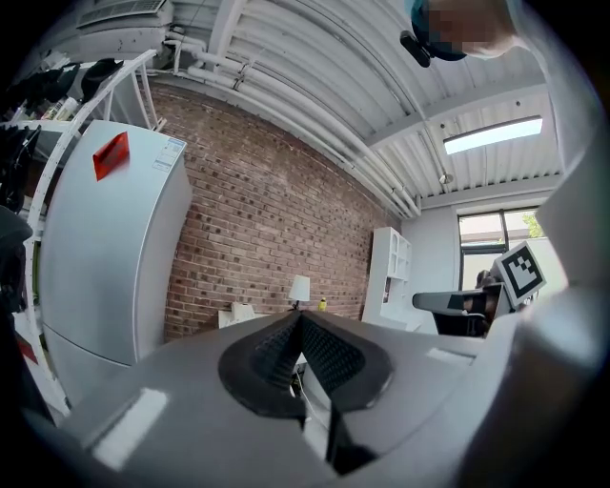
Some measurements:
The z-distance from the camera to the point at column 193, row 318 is 2.7 ft.
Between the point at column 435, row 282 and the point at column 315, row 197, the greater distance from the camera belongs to the point at column 435, row 282.
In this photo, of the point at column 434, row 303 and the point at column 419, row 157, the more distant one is the point at column 419, row 157.
